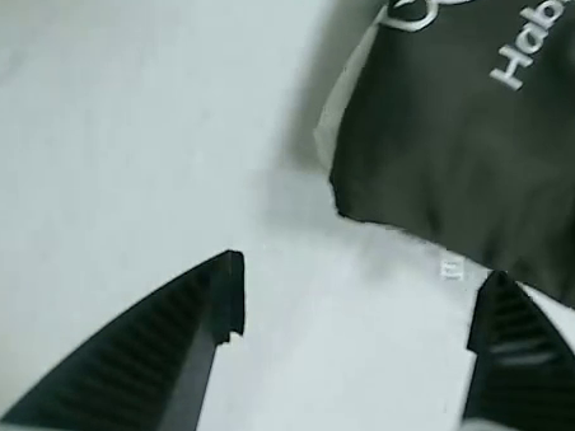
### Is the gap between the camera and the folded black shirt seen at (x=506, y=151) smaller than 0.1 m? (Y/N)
N

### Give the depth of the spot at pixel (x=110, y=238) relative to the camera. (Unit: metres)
0.283 m

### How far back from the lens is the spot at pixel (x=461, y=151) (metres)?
0.279 m

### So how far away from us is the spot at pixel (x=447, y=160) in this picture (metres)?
0.276 m

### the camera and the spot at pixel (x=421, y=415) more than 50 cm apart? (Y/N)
N

